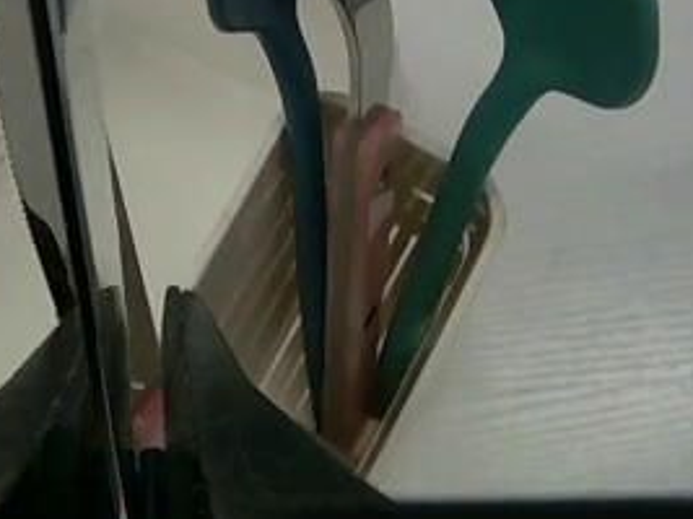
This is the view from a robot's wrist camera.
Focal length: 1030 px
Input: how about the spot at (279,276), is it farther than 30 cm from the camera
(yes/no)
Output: No
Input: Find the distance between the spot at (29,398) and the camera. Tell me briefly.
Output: Depth: 10.1 cm.
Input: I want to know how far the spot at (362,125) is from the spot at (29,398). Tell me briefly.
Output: About 9.4 cm, straight-line.
